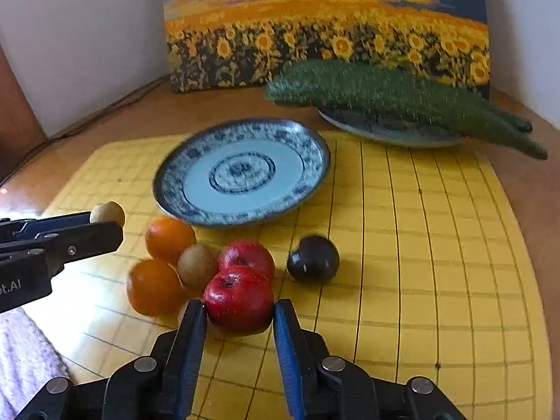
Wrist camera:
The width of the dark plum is 29 millimetres.
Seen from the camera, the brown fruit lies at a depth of 167 millimetres.
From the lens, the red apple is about 110 millimetres away.
